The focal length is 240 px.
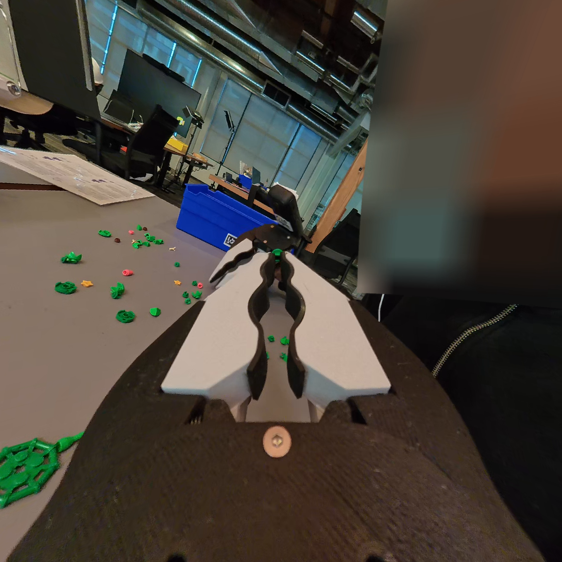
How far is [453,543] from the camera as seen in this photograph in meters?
0.038

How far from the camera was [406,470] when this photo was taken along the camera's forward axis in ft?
0.152

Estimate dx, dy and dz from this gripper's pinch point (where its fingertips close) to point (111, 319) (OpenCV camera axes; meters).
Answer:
(-0.168, 0.052, 0.080)

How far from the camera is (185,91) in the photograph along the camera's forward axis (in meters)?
4.956

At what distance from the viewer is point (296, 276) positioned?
0.112 metres

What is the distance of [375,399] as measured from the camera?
6.2cm

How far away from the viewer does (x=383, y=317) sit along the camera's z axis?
1.294 ft

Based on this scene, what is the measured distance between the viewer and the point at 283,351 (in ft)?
1.102

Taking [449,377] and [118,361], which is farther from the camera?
[449,377]

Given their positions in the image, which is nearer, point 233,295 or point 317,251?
point 233,295

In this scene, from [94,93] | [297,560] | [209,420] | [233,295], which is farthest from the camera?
[94,93]

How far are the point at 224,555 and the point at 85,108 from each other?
1.668 feet

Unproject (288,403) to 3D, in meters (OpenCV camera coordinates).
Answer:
(0.008, 0.132, 0.253)

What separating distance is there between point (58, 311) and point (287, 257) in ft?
0.732

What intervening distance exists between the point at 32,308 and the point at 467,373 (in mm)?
396

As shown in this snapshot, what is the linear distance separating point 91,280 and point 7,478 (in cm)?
19.6

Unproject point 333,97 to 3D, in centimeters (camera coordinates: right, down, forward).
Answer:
(97.8, -341.5, 439.1)

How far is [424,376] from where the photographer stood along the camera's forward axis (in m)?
0.068

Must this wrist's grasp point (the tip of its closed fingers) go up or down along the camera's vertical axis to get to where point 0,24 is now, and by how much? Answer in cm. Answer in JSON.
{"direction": "up", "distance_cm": 24.5}

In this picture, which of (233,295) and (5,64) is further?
(5,64)

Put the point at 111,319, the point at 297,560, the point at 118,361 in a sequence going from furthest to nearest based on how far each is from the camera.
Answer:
the point at 111,319 > the point at 118,361 > the point at 297,560

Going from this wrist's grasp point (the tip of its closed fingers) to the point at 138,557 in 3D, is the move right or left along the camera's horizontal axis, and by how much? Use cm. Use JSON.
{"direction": "left", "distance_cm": 2.2}

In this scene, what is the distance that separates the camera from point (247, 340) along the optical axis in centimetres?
7.9

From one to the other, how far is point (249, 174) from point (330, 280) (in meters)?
1.465

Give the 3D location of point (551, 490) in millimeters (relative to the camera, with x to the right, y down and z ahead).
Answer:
(175, 136, 153)

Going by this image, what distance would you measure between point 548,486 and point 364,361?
7.97 inches

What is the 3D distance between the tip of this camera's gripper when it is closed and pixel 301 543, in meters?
0.128
